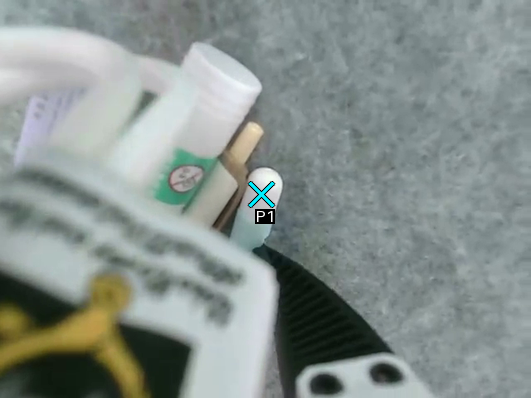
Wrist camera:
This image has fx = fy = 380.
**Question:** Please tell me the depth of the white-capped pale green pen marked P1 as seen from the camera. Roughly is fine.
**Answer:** 11 centimetres.

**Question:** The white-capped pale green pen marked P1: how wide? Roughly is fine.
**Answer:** Roughly 1 centimetre.

